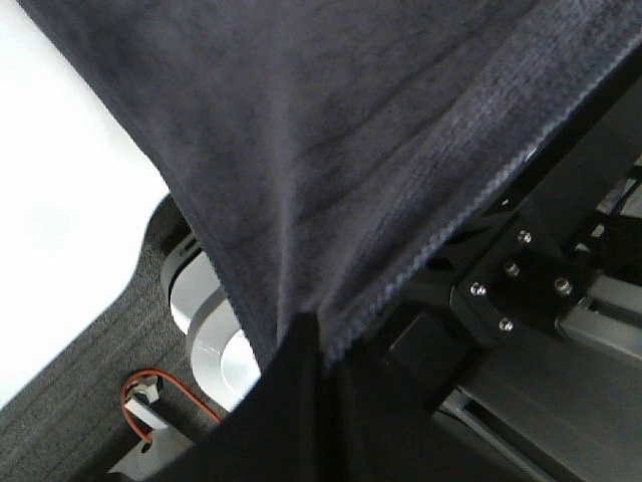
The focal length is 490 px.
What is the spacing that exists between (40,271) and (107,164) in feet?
0.218

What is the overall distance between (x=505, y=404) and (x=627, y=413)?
0.287ft

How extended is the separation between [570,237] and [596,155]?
0.076 metres

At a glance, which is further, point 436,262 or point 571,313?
point 436,262

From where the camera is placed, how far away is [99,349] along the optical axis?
39.03 inches

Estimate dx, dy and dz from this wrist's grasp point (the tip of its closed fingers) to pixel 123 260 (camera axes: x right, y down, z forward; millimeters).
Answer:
(-110, -8, 160)

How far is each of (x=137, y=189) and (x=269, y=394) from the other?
0.725ft

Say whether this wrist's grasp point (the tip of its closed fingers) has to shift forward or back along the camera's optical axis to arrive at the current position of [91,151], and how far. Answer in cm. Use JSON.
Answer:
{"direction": "forward", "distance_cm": 14.5}

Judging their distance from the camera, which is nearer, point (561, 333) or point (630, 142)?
point (561, 333)

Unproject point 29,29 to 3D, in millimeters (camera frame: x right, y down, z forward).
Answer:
(-144, -94, 249)

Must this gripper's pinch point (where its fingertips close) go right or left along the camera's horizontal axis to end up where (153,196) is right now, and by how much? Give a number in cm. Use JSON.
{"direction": "left", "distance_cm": 9.3}

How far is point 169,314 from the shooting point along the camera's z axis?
1029 millimetres

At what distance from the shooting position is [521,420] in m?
0.374

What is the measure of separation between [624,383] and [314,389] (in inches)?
13.13

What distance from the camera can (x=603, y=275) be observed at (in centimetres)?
29.1

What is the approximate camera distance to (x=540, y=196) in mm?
426

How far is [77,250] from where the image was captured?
0.886 ft

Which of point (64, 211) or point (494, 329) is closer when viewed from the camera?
point (64, 211)

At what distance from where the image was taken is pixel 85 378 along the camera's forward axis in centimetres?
99.1

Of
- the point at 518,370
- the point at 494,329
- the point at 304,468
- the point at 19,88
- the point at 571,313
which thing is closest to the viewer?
the point at 304,468

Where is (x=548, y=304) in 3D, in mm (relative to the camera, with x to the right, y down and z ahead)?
(137, 51, 299)

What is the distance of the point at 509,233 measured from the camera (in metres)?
0.338

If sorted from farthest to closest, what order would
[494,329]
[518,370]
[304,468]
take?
[518,370]
[494,329]
[304,468]

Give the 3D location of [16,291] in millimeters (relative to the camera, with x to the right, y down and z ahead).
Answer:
(-158, 38, 262)

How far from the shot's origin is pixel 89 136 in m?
0.265

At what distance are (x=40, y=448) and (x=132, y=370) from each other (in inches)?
8.76

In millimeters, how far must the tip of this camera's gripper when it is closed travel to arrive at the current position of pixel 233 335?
412
